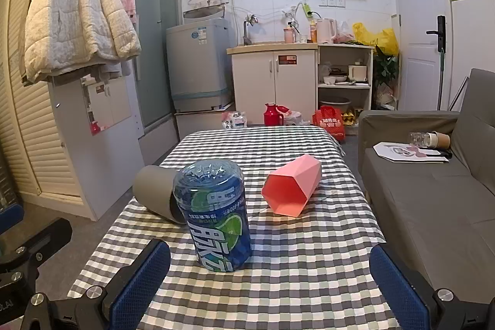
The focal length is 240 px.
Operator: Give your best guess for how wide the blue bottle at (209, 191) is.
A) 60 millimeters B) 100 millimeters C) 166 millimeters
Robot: A) 60 millimeters
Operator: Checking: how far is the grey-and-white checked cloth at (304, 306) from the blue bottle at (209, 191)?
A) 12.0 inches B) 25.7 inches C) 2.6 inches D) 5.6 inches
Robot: D) 5.6 inches
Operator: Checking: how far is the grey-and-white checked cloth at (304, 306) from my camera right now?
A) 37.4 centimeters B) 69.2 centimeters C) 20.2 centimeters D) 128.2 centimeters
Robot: C) 20.2 centimeters
